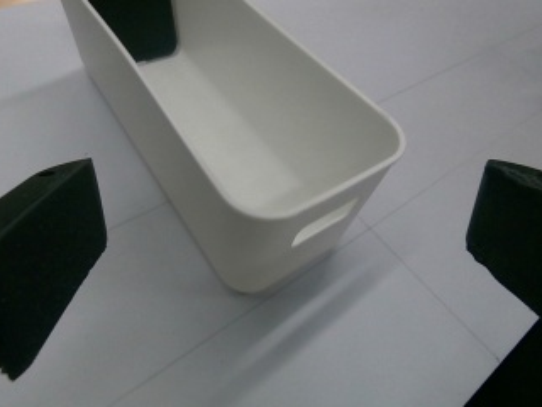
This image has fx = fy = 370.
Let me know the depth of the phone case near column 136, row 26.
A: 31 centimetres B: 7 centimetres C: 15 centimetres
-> A
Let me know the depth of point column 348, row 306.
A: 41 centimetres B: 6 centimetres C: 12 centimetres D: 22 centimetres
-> D
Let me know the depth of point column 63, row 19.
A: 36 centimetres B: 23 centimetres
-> A
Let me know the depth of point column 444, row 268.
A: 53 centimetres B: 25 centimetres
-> B
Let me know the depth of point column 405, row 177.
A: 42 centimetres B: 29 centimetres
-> B
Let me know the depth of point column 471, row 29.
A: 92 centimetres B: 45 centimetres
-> B
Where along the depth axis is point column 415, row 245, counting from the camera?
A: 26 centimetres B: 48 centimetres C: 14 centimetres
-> A
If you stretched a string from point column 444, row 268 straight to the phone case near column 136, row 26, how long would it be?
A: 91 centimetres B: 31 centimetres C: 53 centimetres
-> B
